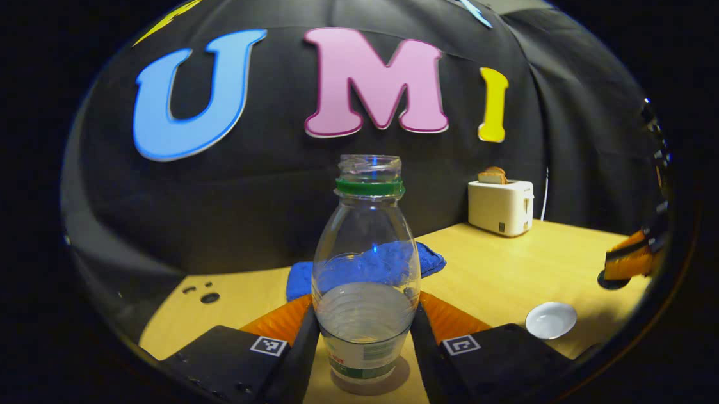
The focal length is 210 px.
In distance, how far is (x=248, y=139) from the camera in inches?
12.79

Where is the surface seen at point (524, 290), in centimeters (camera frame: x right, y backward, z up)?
(27.7, -22.9, -17.3)

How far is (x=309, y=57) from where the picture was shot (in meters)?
0.302

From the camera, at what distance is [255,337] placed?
0.205ft

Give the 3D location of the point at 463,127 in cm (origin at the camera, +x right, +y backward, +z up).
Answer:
(27.8, -46.3, 22.7)

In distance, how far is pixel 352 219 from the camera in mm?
93

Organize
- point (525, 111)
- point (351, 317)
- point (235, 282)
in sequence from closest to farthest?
point (351, 317) < point (235, 282) < point (525, 111)

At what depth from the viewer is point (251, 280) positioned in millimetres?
383

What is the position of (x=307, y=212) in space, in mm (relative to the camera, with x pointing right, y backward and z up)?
(-106, -410, -24)

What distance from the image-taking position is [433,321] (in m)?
0.085

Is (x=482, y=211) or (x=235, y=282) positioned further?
(x=482, y=211)

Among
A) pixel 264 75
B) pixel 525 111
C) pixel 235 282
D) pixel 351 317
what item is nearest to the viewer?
pixel 351 317

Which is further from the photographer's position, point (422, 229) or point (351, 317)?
point (422, 229)

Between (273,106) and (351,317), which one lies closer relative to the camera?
(351,317)

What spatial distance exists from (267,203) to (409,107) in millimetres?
378

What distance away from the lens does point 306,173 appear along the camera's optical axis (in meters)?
0.386

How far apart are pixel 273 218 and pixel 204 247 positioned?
0.192 m

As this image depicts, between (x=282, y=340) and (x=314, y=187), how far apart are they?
0.350 meters

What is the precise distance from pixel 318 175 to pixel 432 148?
282 mm

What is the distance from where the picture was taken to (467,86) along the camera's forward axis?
0.420m

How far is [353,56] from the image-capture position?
0.323 meters

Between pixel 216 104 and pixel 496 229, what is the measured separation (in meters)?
0.729

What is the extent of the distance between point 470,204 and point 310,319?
583 mm
